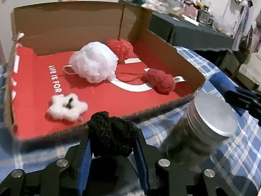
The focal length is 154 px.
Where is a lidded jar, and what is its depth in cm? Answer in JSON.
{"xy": [200, 129], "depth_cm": 11.4}
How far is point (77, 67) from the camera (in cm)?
27.9
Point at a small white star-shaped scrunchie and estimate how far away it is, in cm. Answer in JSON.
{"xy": [66, 107], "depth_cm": 24.2}
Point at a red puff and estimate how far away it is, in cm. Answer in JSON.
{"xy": [122, 49], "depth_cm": 35.0}
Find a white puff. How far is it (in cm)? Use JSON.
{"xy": [93, 64], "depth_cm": 26.8}
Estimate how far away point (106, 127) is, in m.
0.102
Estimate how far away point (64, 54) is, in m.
0.374
